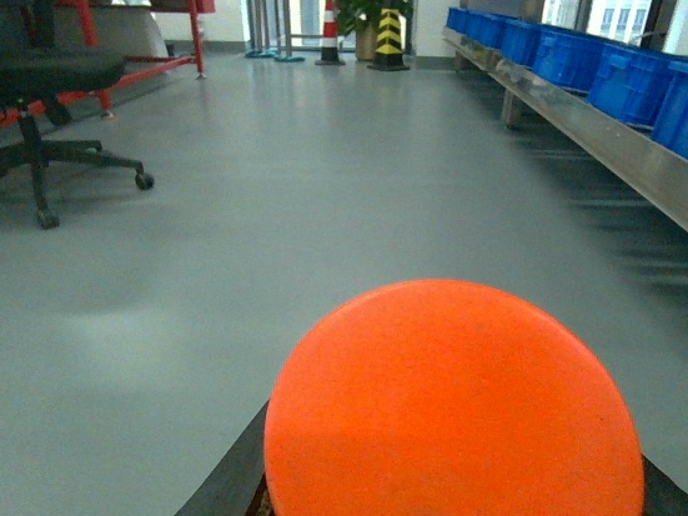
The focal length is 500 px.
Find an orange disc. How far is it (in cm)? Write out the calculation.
Location: (455, 430)
Edges: (265, 427), (634, 427)
Size in pixels = 634 - 265 = 369 px
True size ≈ 4.7 cm
Depth = focal length × true size / size in pixels = 500 × 4.7 / 369 = 6.4 cm
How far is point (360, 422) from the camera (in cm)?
6.3
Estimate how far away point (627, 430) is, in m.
0.06
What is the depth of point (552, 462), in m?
0.06
